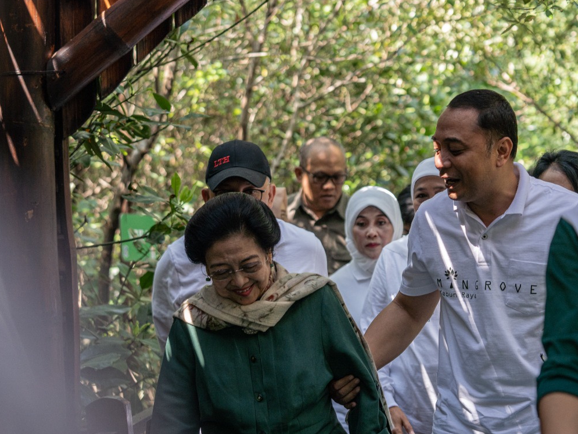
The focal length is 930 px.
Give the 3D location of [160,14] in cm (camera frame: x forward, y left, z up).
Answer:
(398, 54, 85)

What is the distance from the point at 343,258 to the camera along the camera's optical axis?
655 cm

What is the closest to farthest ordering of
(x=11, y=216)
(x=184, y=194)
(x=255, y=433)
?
(x=255, y=433) → (x=11, y=216) → (x=184, y=194)

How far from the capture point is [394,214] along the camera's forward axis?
18.1 feet

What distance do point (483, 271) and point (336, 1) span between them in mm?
7009

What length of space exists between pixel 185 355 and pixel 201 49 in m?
6.68

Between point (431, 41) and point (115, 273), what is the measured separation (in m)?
4.56

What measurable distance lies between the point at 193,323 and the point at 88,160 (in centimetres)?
254

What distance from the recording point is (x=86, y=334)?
20.5 feet

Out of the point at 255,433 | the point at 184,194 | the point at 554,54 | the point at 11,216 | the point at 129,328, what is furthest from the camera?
the point at 554,54

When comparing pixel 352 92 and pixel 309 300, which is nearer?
pixel 309 300

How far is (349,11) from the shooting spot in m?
10.0

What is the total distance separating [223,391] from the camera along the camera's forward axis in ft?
10.7

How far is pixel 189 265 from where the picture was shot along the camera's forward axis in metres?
4.42

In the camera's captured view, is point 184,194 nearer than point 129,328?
Yes

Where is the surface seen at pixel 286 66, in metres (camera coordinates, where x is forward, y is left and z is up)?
(10.22, 0.03, 1.65)

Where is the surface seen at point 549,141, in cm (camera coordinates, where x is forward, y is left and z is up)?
(1141, -324, 94)

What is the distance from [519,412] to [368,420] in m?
0.56

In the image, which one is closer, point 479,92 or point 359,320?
point 479,92

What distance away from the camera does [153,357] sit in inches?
287

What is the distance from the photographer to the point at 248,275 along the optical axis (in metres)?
3.34

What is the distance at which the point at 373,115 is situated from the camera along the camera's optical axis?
10878 millimetres

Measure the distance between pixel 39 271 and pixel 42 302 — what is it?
0.45 feet
